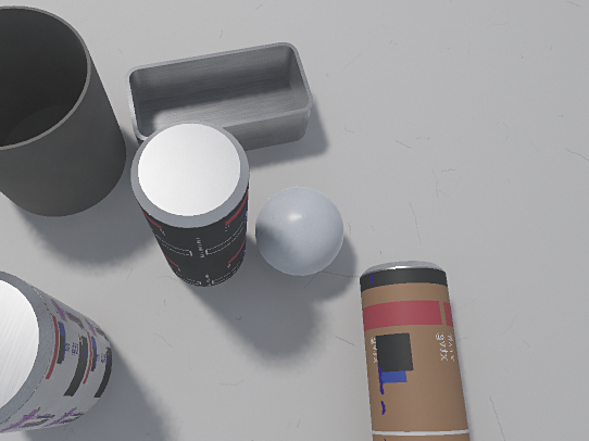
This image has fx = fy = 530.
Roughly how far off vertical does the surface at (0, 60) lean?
0 degrees
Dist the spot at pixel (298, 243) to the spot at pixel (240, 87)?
15 cm
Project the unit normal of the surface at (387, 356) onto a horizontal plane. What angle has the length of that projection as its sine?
47 degrees
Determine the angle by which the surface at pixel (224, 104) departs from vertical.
90 degrees
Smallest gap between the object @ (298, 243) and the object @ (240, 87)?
5 cm
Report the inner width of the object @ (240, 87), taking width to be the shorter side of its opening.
5 cm
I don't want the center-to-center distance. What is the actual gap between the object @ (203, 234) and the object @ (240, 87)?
4 cm
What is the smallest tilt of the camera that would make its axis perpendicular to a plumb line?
71 degrees
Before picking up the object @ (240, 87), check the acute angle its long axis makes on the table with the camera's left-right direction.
15 degrees
